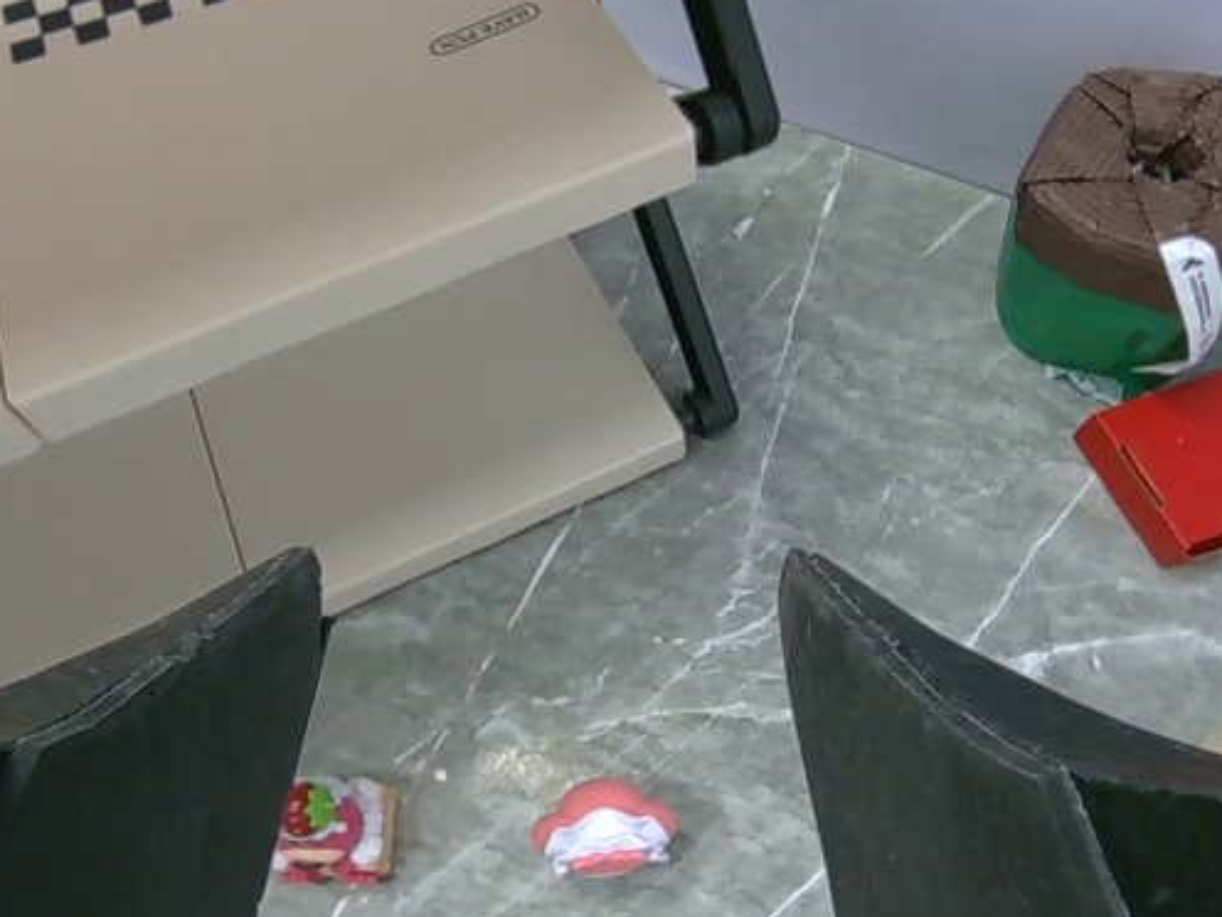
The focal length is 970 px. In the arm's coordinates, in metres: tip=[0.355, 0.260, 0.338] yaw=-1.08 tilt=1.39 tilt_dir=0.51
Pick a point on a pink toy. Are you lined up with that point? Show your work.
Pink toy: at (604, 829)
Where the gripper would land if it went straight down: (631, 829)
Gap right in the picture ≈ -0.011 m
Gap up in the picture ≈ 0.000 m
Picture right, in the arm's axes = (cos(yaw), sin(yaw)) = (cos(-1.08), sin(-1.08)) = (0.471, -0.882)
Picture up, in the arm's axes = (-sin(yaw), cos(yaw)) = (0.882, 0.471)
Move = gap right * picture right + gap up * picture up = -0.011 * (0.471, -0.882) + 0.000 * (0.882, 0.471) = (-0.005, 0.010) m
Goal = tip + move = (0.355, 0.260) + (-0.005, 0.010) = (0.350, 0.270) m
Length of the move = sqrt((-0.005)^2 + 0.010^2) = 0.011 m
Lined up (within 0.02 m)? 0.011 < 0.02, so yes
